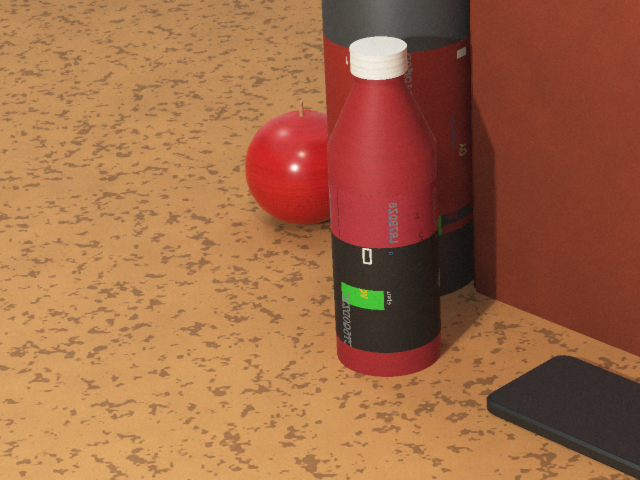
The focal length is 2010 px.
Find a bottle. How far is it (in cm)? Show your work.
Location: (384, 219)
Endpoints: (378, 37), (388, 376)
Span in the image = √((388 - 378)² + (376 - 37)²) = 339 px
Physical span ≈ 18.7 cm
Distance = focal length × physical span / span in the image = 2010 × 18.7 / 339 = 110.9 cm
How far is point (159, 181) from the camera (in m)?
1.363
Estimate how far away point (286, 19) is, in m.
1.650
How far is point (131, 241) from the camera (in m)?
1.279
